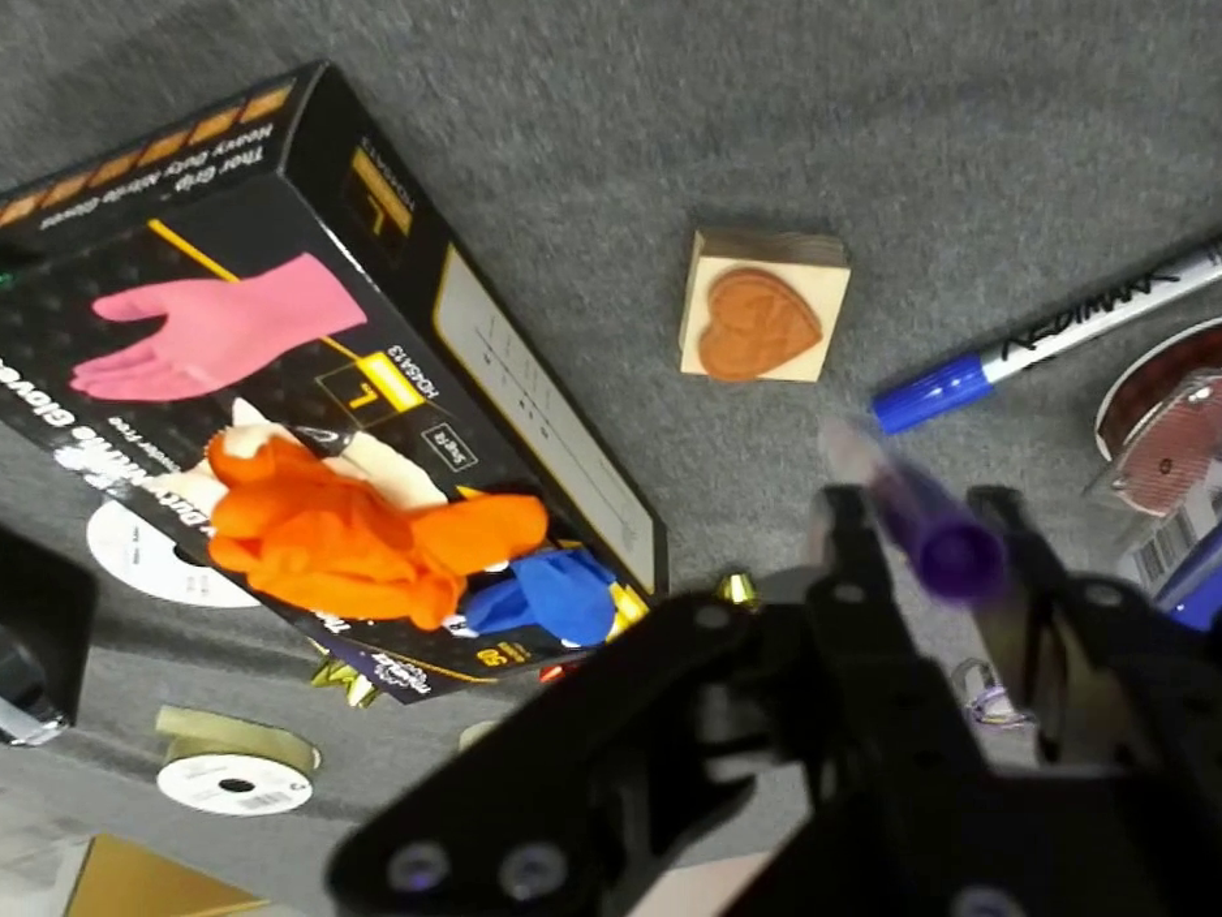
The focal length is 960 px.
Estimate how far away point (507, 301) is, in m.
0.345
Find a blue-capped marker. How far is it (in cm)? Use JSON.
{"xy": [952, 384], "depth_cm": 37.4}
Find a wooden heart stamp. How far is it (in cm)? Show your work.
Location: (761, 332)
Edge pixels: (698, 350), (797, 294)
Size in the image = √((797 − 698)² + (350 − 294)²) = 114 px
Physical size ≈ 4.1 cm
Distance = focal length × physical size ÷ size in the image = 960 × 4.1 ÷ 114 = 34.5 cm
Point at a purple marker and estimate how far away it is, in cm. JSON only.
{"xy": [952, 550], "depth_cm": 14.7}
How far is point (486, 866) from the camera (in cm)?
8.1
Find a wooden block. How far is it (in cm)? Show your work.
Location: (767, 276)
Edge pixels: (686, 302), (839, 310)
Size in the image = √((839 − 686)² + (310 − 302)²) = 153 px
Physical size ≈ 5.5 cm
Distance = focal length × physical size ÷ size in the image = 960 × 5.5 ÷ 153 = 34.5 cm
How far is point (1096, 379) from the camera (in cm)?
39.3
